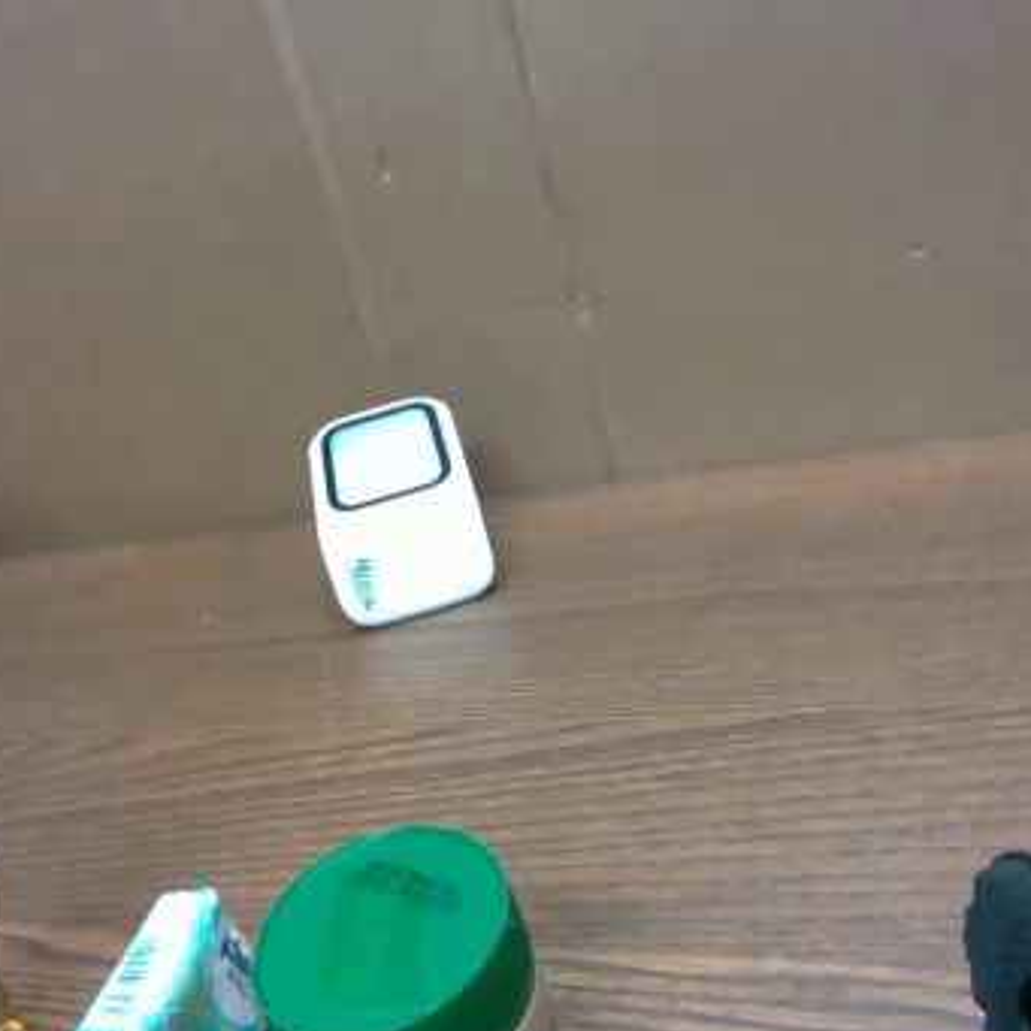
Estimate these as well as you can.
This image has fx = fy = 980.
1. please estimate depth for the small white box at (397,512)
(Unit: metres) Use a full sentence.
Along the camera's viewing axis, the small white box at (397,512) is 0.534 metres out.
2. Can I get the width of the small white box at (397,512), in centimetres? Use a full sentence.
To grasp the small white box at (397,512), the gripper must open about 8.9 centimetres.
